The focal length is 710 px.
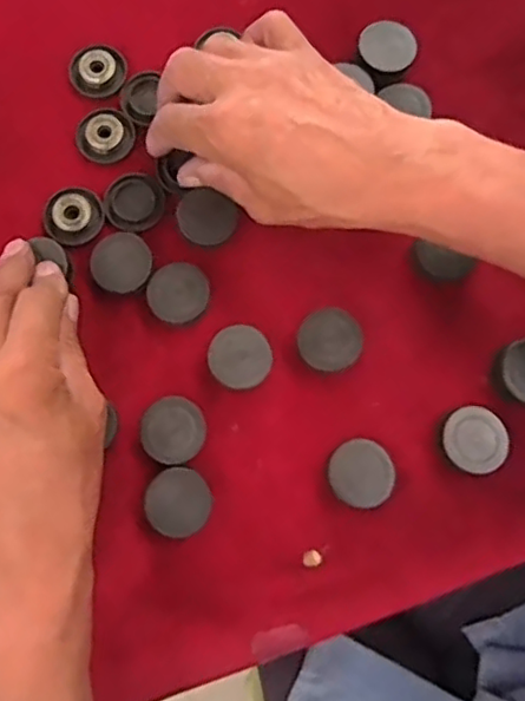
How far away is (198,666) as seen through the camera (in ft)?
1.202

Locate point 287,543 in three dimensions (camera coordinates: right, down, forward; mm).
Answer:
(11, 95, 375)

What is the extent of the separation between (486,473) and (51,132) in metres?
0.298

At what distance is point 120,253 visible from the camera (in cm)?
36.9

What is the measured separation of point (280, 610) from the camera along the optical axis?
1.227ft

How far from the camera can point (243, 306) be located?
379 mm

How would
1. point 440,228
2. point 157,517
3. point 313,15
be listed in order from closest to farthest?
point 440,228
point 157,517
point 313,15

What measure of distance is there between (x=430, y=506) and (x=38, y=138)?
0.952 feet

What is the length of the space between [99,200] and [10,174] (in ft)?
0.180

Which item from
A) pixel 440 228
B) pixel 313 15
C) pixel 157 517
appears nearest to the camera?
pixel 440 228

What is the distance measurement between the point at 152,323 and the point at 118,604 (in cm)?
14.0

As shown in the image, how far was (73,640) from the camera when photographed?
0.306 meters

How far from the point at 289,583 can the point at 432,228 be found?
0.622 ft

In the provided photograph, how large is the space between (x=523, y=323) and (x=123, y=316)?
0.212m

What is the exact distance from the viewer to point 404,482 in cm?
38.0

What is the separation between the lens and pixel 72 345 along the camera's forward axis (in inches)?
13.60

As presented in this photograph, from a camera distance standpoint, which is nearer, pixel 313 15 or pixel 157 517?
pixel 157 517

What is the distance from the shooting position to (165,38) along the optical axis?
39.9 centimetres

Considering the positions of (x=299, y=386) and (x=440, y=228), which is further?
(x=299, y=386)

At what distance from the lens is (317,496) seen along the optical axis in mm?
376

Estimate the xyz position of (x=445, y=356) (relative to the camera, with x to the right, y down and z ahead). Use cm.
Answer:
(9.7, 0.2, 39.1)

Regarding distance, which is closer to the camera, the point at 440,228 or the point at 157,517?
the point at 440,228

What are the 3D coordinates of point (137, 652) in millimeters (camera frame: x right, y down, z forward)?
(-62, 144, 361)
